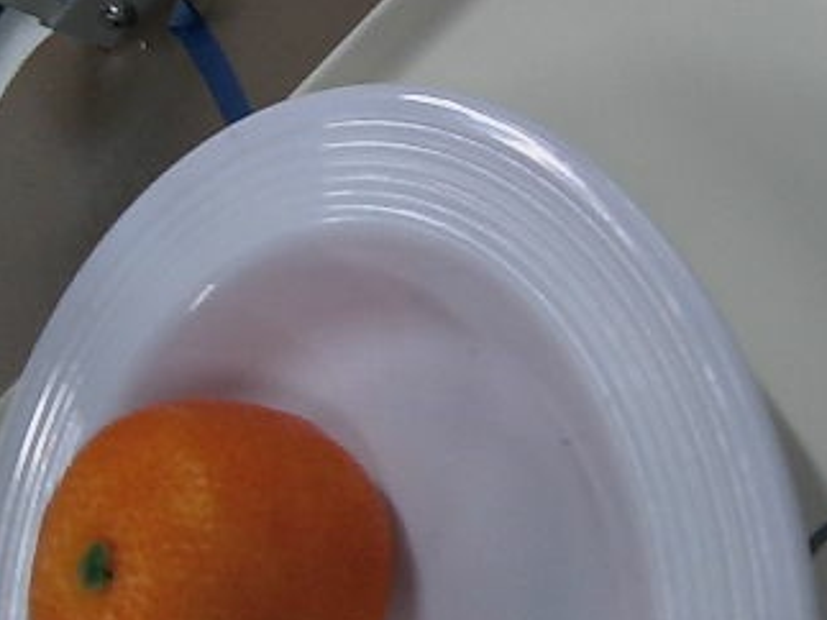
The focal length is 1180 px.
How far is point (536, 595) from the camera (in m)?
0.207
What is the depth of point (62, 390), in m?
0.257
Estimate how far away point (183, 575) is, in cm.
19.2
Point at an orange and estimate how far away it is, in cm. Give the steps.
Position in the image: (216, 544)
Edge pixels: (35, 556), (386, 595)
Size in the image = √((386 - 35)² + (595 - 556)²) = 353 px
Actual size ≈ 6.1 cm
Depth = focal length × actual size / size in the image = 1180 × 6.1 / 353 = 20.4 cm
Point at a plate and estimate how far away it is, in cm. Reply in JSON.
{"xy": [387, 262], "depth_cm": 21.6}
